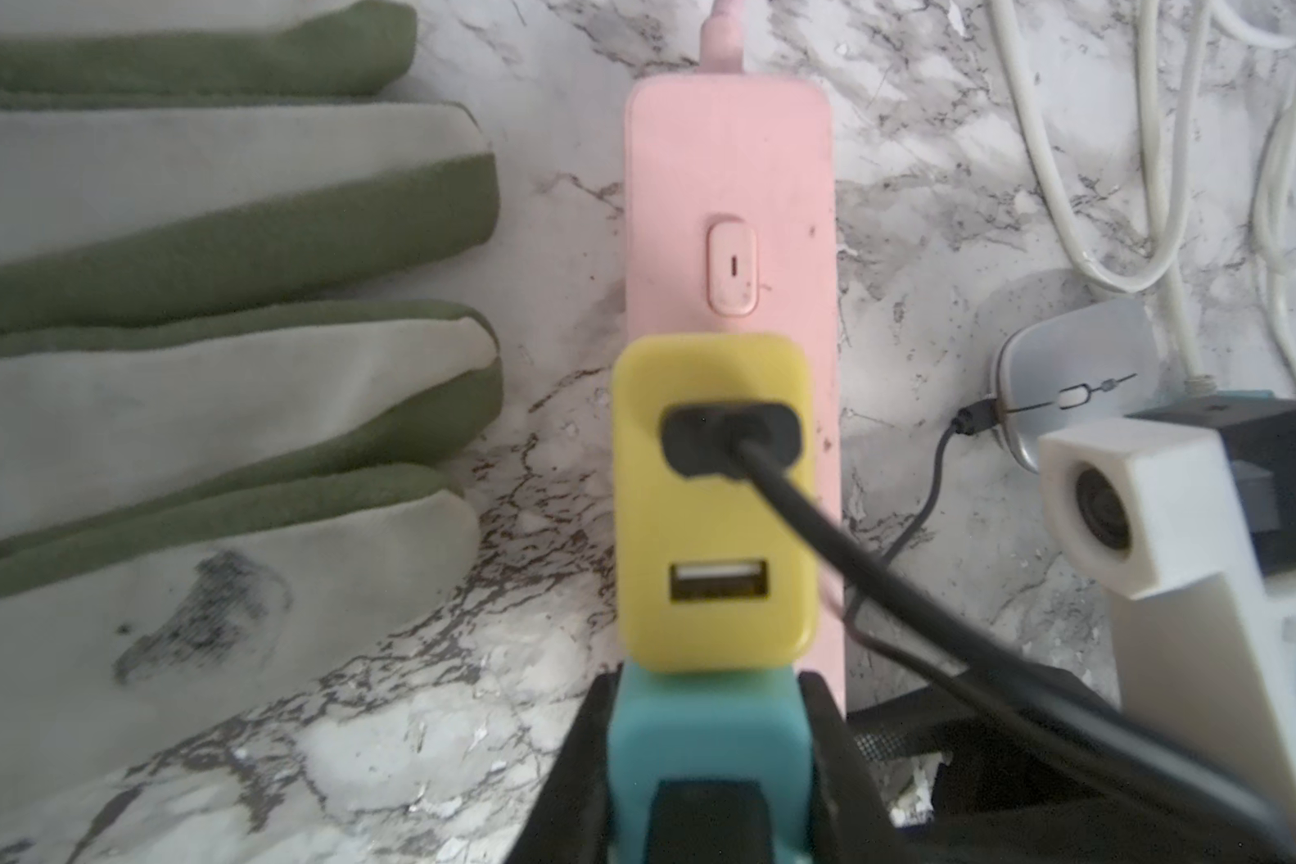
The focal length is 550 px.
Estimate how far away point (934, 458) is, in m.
0.199
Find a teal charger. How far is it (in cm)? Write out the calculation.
Pixel: (693, 727)
Edges: (607, 763), (812, 763)
Size in pixels = 812 - 607 = 205 px
Real size ≈ 2.5 cm
Distance from the camera = focal length * real size / size in pixels = 550 * 2.5 / 205 = 6.7 cm
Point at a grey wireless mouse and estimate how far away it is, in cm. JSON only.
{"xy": [1075, 372], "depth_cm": 21.1}
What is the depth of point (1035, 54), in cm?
24.0
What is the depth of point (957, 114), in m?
0.214
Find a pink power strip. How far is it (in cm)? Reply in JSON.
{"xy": [731, 222], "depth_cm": 10.7}
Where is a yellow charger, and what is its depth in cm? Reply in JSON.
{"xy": [715, 570], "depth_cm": 6.8}
